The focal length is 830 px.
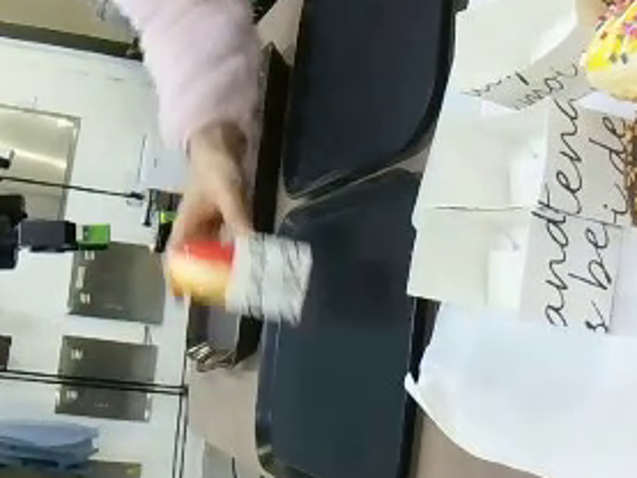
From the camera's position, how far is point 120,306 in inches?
121.69

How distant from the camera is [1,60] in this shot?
9.964 feet

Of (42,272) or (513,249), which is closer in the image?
(513,249)

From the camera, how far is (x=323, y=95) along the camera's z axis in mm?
813

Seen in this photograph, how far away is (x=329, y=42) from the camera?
818 millimetres

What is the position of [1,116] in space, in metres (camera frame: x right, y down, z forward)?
(-1.221, -0.490, 3.045)

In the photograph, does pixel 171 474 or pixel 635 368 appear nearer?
pixel 635 368

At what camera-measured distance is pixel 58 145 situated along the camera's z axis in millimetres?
3111

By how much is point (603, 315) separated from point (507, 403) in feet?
0.26

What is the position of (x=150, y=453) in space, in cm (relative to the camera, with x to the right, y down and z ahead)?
(-64.8, 81.8, 307.9)

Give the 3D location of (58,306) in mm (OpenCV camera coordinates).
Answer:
(-972, 243, 3008)

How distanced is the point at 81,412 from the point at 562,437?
113.24 inches

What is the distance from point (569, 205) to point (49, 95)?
300.2 cm

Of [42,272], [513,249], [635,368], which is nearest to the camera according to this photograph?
[635,368]

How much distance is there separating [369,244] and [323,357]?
117 millimetres

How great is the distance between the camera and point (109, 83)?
3.16 metres

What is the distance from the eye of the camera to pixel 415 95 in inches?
24.83

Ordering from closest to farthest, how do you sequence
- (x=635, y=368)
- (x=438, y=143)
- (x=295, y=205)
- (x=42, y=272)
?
1. (x=635, y=368)
2. (x=438, y=143)
3. (x=295, y=205)
4. (x=42, y=272)

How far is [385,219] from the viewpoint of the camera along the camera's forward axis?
65.1 centimetres

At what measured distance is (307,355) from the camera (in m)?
0.76

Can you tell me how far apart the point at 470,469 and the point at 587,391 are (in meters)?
0.14

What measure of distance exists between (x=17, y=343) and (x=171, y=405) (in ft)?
2.09
